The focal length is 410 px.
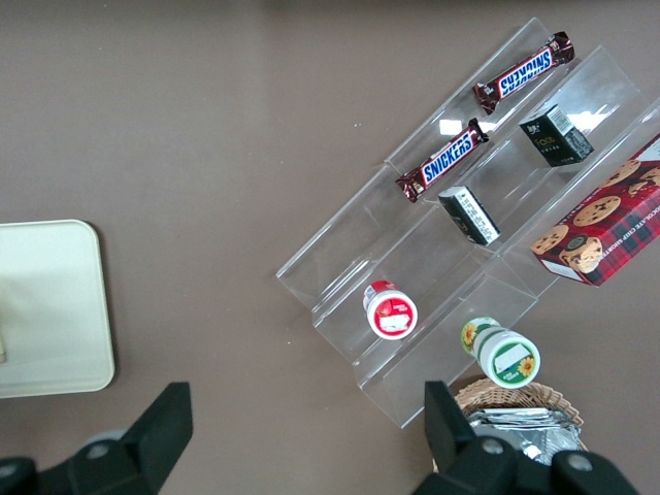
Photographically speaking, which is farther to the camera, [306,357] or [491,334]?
[306,357]

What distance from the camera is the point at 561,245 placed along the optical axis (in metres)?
0.423

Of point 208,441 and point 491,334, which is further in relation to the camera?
point 208,441

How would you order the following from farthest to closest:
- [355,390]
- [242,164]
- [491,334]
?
[355,390] > [242,164] > [491,334]

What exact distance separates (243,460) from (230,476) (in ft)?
0.114

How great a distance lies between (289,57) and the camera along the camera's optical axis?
0.577m

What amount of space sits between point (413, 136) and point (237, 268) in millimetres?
323

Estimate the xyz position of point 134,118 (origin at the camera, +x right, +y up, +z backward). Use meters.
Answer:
(-0.284, 0.178, -0.579)

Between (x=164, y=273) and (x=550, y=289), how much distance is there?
58.3cm

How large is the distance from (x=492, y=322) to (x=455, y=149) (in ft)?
0.690

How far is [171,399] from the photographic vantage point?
0.410 feet

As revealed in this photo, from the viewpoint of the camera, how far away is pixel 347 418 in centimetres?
64.6

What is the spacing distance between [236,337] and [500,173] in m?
0.464

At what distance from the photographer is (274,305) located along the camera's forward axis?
62.0cm

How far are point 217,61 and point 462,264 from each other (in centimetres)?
45.9

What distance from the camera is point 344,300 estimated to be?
1.903 feet

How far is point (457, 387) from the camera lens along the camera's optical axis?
0.648 meters

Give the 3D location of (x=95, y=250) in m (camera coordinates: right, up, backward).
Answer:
(-0.348, -0.008, -0.595)

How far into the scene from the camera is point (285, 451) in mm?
649

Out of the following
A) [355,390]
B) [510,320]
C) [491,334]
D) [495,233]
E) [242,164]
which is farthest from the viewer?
[355,390]

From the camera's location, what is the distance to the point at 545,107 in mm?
471

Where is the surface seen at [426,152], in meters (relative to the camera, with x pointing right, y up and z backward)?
(0.132, 0.135, -0.598)

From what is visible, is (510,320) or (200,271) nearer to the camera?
(510,320)
